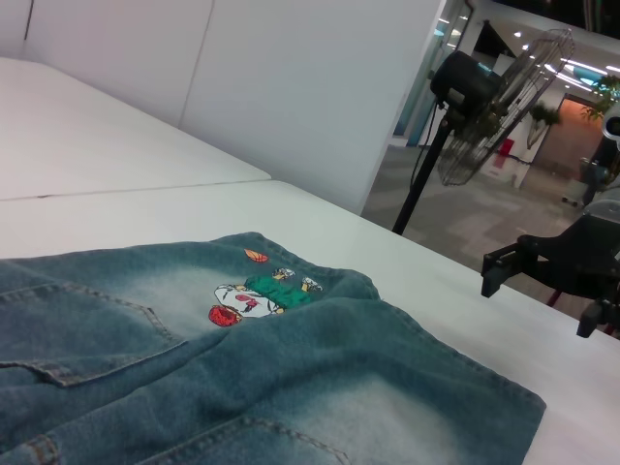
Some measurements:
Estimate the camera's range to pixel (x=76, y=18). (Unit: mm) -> ~1199 mm
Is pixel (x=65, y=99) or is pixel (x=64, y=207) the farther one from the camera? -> pixel (x=65, y=99)
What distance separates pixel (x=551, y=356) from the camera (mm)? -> ~659 mm
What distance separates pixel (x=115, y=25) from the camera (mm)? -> ~1168 mm
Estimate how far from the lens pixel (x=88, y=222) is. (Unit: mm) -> ~571 mm
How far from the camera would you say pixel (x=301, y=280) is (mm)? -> ~623 mm
